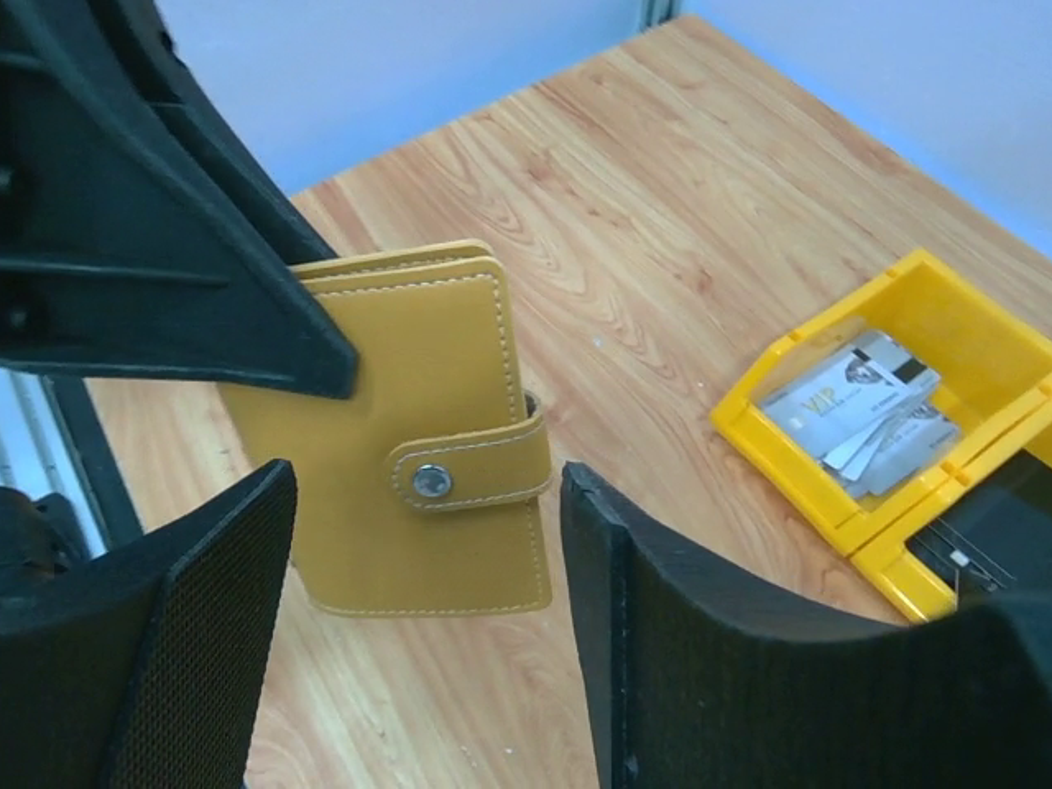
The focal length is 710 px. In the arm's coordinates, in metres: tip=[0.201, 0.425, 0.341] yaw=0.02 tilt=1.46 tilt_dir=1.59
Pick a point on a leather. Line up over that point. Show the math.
Leather: pixel (401, 554)
Where the gripper would land: (442, 565)
Gap right in the picture ≈ -0.011 m
Gap up in the picture ≈ 0.003 m
Picture right, in the arm's axes = (cos(yaw), sin(yaw)) = (cos(0.02), sin(0.02)) = (1.000, 0.020)
Picture up, in the arm's axes = (-sin(yaw), cos(yaw)) = (-0.020, 1.000)
Move = gap right × picture right + gap up × picture up = -0.011 × (1.000, 0.020) + 0.003 × (-0.020, 1.000) = (-0.011, 0.003) m
New position = tip + move = (0.201, 0.425) + (-0.011, 0.003) = (0.190, 0.428) m
Distance to move = √((-0.011)² + 0.003²) = 0.011 m
Lined up before moving (within 0.02 m)? 0.011 < 0.02, so yes
